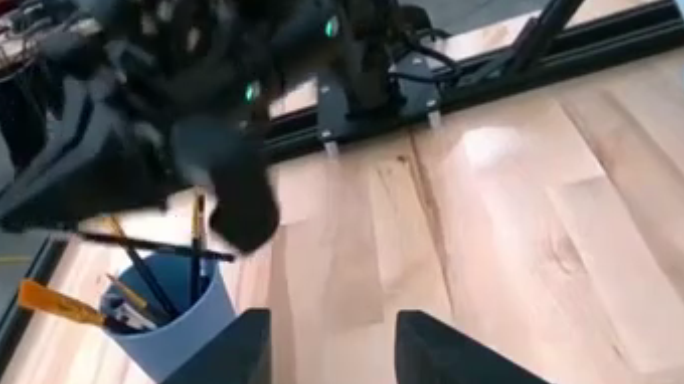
[INFO] depth to point x=202, y=169 (inches): 10.3
[INFO] depth of point x=596, y=338 (inches): 15.8
[INFO] point x=614, y=115 → point x=151, y=13 length (inches): 17.3
[INFO] nearer the camera, point x=115, y=127 or point x=614, y=115: point x=115, y=127
